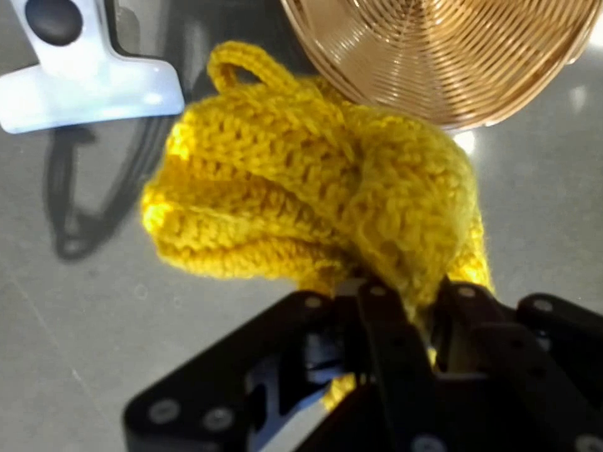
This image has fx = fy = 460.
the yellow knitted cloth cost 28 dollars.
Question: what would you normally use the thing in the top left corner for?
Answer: it looks like a clip, which is normally used for holding things like bags or papers shut.

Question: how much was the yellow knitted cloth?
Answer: it cost 28 dollars.

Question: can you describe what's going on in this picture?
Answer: a black gripper is holding a bunched-up yellow knitted cloth over a grey surface. a woven basket sits at the top right and a white and black clip is at the top left.

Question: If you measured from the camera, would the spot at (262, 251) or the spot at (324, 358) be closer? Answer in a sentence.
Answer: The nearer to the camera, of the spot at (262, 251) and the spot at (324, 358), is the spot at (324, 358).

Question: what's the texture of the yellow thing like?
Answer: it has a chunky knitted texture with visible loops of yarn.

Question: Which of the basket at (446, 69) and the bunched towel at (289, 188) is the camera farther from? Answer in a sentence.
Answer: Comparing the basket at (446, 69) with the bunched towel at (289, 188), the object at greater depth is the basket.

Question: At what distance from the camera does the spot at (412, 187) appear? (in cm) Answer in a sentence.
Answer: Seen from the camera, the spot at (412, 187) lies at a depth of 13.7 centimeters.

